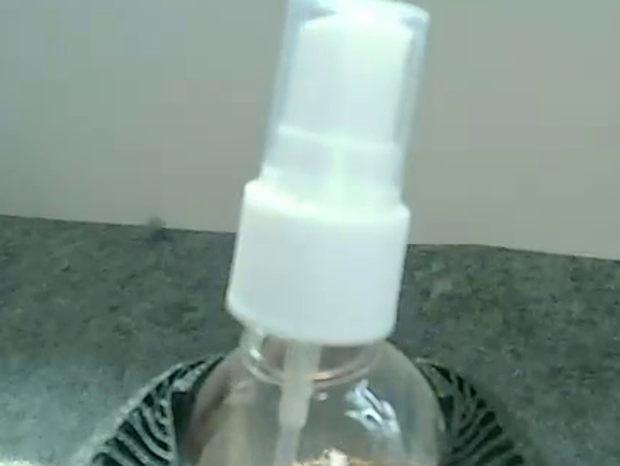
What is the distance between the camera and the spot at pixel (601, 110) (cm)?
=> About 25.4 cm
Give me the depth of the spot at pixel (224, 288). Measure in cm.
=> About 31.2 cm
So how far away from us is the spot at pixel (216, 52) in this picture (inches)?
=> About 11.5 in
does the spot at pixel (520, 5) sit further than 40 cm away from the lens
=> No
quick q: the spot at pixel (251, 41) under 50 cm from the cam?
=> Yes
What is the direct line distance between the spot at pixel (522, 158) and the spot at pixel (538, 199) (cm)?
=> About 2.1 cm
